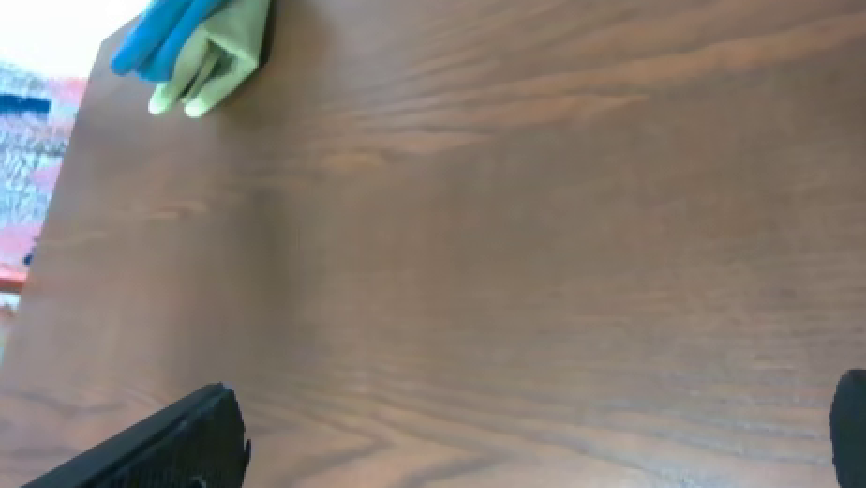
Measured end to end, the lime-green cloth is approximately 15.6 centimeters.
